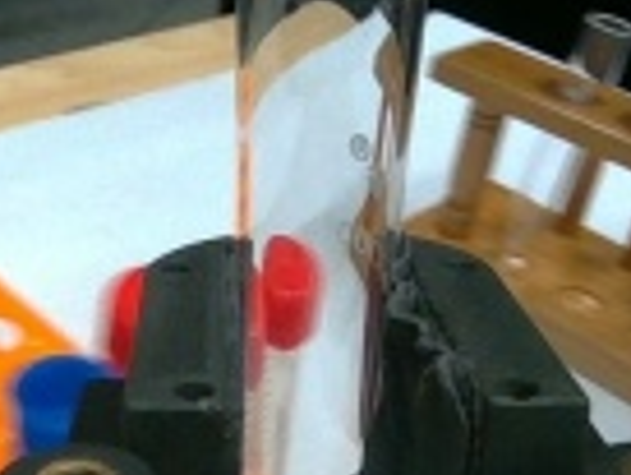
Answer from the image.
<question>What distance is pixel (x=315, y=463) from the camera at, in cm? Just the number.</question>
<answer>9.0</answer>
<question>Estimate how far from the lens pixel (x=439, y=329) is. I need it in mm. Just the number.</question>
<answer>83</answer>
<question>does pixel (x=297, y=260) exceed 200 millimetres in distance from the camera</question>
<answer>no</answer>
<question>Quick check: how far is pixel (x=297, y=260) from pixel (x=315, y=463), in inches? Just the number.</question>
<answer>0.9</answer>
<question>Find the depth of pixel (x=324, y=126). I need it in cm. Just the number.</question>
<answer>7.0</answer>
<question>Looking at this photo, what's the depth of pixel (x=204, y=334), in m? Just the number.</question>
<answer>0.080</answer>
